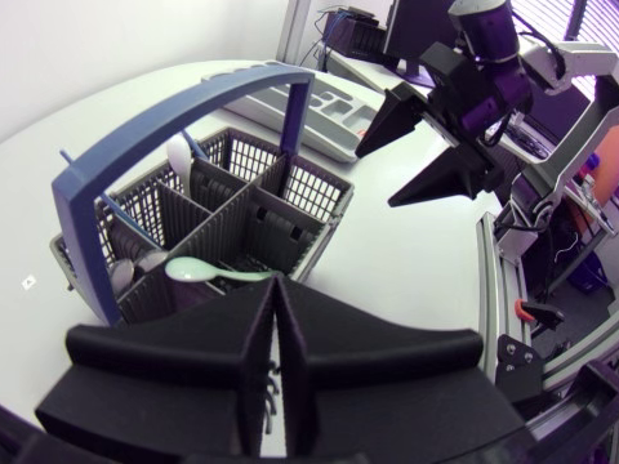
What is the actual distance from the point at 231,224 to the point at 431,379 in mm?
232

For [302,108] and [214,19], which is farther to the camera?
[214,19]

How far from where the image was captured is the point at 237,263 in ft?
0.99

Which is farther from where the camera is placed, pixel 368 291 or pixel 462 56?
pixel 368 291

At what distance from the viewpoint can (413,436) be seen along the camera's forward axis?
0.101ft

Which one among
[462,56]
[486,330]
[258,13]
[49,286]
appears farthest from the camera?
[258,13]

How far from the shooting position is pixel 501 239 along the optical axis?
41.6 cm

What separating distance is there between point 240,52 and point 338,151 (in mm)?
836

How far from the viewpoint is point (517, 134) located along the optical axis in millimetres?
1302

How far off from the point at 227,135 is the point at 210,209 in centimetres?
8.6

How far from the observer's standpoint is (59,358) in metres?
0.18

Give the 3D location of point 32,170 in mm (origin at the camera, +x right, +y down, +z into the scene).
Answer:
(-437, -89, 301)

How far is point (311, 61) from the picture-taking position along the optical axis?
4.783 ft

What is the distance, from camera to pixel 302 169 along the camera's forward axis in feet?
1.00

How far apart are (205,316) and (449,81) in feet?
0.77

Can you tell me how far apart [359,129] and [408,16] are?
841 millimetres

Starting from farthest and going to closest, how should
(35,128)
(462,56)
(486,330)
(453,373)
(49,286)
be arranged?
(35,128) > (486,330) > (49,286) > (462,56) > (453,373)

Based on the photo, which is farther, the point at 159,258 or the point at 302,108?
the point at 302,108

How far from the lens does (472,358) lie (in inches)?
1.64

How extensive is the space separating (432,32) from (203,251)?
1449mm

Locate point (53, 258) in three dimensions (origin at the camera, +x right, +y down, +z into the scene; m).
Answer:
(-0.289, 0.038, 0.239)

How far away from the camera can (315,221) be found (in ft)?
0.85

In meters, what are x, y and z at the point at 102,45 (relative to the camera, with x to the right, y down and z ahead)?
(-0.471, -0.431, 0.447)
